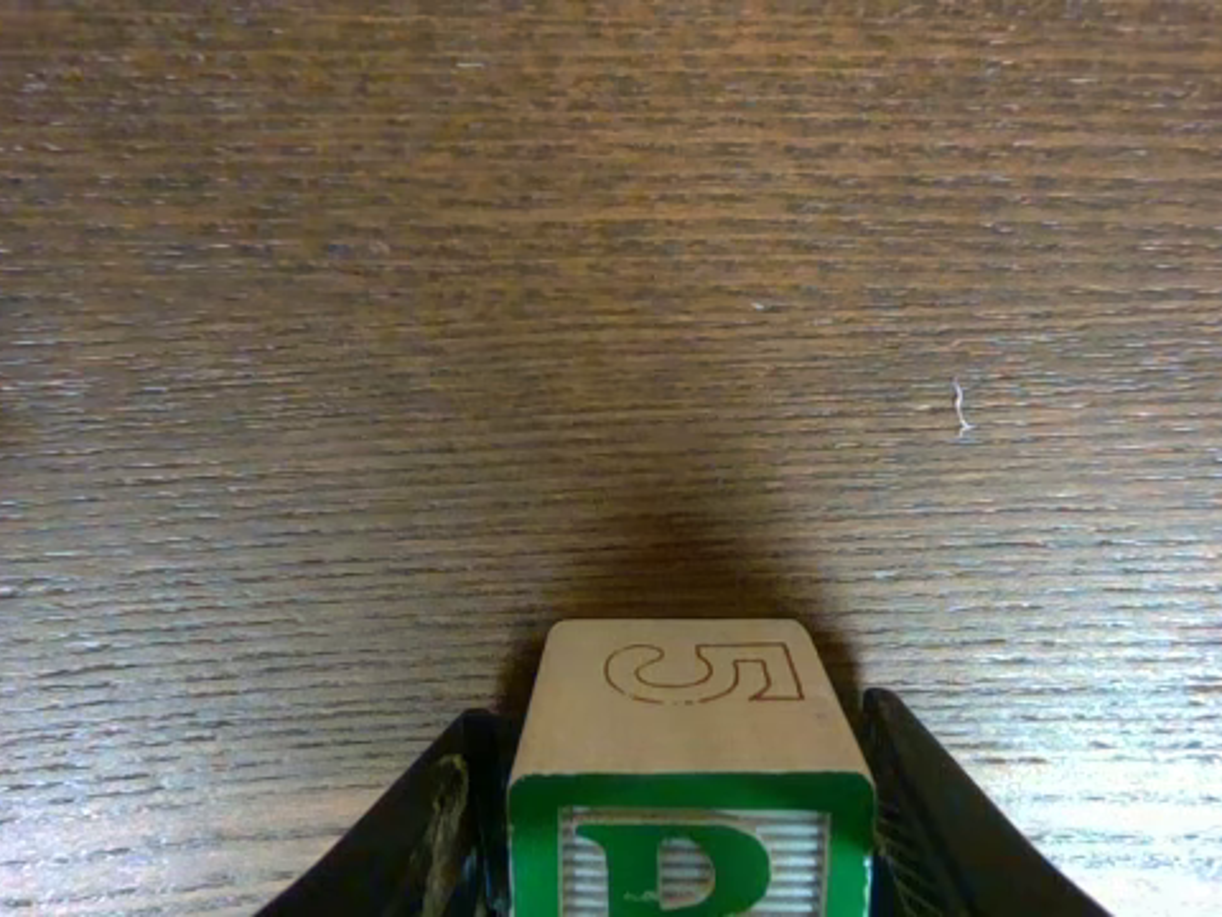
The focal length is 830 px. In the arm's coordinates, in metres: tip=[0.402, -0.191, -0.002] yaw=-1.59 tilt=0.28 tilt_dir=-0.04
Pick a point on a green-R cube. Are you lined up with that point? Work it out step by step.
Green-R cube: pixel (688, 689)
Going straight down, the gripper lands at: (648, 752)
Error right in the image: about 0.004 m
Error up in the image: about 0.012 m
Image right, in the arm's axes = (cos(yaw), sin(yaw)) = (cos(-1.59), sin(-1.59)) = (-0.019, -1.000)
Image up, in the arm's axes = (-sin(yaw), cos(yaw)) = (1.000, -0.019)
Move = error right * image right + error up * image up = 0.004 * (-0.019, -1.000) + 0.012 * (1.000, -0.019) = (0.012, -0.004) m
New position = tip + move = (0.402, -0.191) + (0.012, -0.004) = (0.414, -0.195) m
Distance to move = sqrt(0.012^2 + (-0.004)^2) = 0.013 m
Lined up (within 0.02 m)? 0.013 < 0.02, so yes
